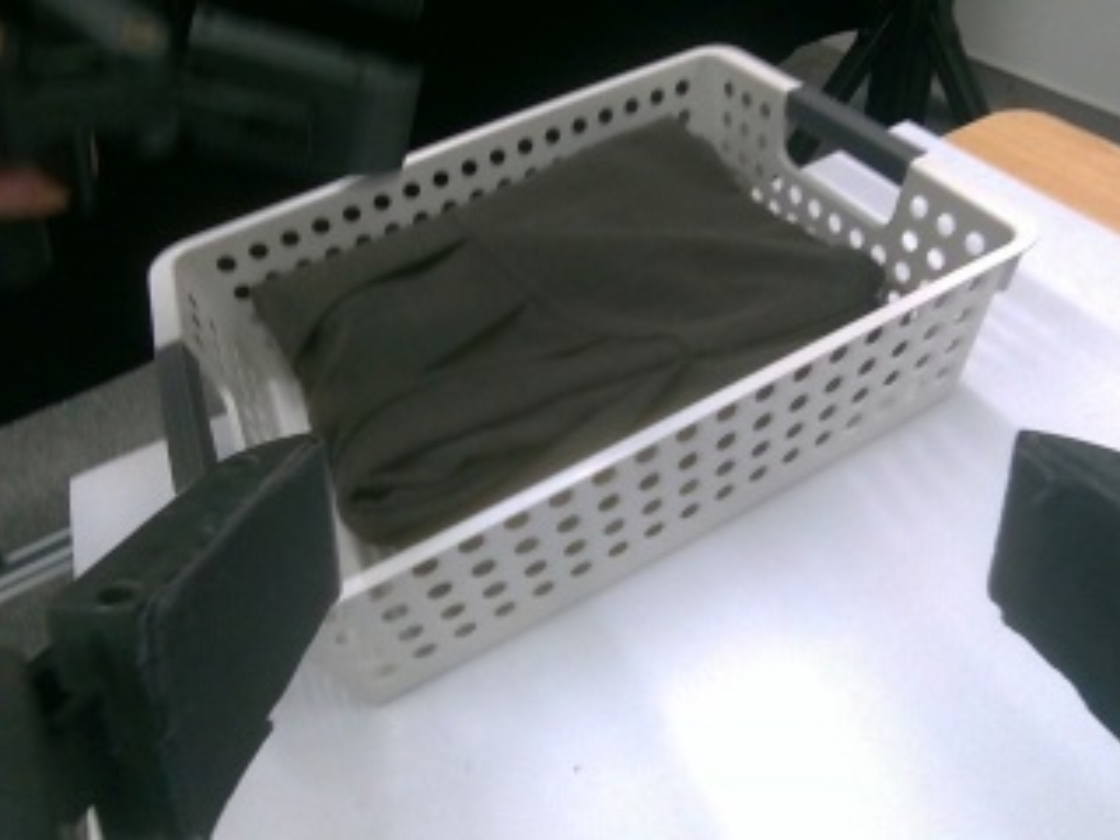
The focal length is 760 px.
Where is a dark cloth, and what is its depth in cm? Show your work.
Pixel: (505, 334)
Endpoints: (314, 422), (785, 224)
Apparent size = √((785 − 314)² + (422 − 224)²) = 511 px
Actual size ≈ 21.6 cm
Distance from the camera = focal length × actual size ÷ apparent size = 760 × 21.6 ÷ 511 = 32.1 cm
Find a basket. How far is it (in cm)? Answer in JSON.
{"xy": [442, 596], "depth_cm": 23.6}
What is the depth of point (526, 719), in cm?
25.9
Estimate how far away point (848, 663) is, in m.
0.256
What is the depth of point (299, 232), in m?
0.347
